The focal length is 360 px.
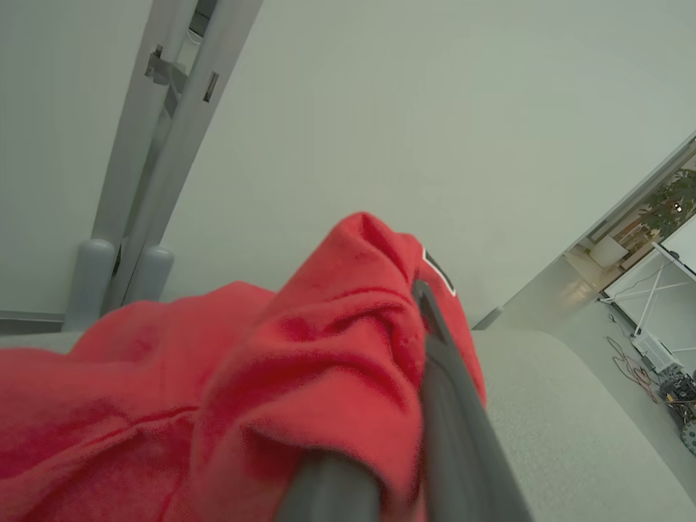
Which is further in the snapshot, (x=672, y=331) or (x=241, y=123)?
(x=672, y=331)

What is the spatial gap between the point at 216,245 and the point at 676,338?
131.44 inches

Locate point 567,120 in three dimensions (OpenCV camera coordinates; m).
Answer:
(0.381, -0.245, 0.572)

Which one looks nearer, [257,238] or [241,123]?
[241,123]

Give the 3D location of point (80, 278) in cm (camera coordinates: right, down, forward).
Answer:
(-36.7, 2.5, 52.5)

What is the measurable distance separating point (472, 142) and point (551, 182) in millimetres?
256

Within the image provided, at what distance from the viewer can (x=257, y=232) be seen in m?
0.569

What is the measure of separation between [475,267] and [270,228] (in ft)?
1.686

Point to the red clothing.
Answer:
(273, 392)

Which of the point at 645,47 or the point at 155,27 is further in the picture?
the point at 645,47

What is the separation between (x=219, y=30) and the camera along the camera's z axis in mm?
373

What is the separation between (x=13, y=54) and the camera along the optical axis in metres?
0.339

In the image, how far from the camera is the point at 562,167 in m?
0.665

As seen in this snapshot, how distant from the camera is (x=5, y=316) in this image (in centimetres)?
54.1

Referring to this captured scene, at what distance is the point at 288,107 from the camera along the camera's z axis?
1.458 feet

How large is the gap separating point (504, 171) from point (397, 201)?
0.215m

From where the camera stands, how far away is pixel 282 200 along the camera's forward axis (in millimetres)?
540

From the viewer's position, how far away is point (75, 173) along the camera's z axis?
0.432 metres
